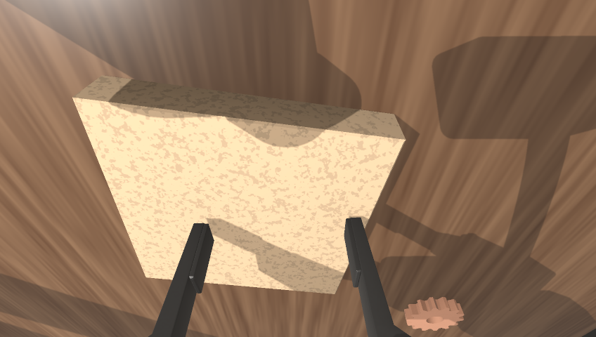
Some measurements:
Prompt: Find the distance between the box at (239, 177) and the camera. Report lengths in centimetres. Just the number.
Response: 12.2

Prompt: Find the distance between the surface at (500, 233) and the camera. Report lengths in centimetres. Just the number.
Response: 17.5

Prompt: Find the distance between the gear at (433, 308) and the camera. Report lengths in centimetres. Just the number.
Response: 22.3

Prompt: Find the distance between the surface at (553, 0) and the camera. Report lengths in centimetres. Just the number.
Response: 9.5

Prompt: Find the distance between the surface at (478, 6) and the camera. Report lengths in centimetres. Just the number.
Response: 9.7

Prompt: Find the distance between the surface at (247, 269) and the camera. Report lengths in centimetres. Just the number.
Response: 17.0

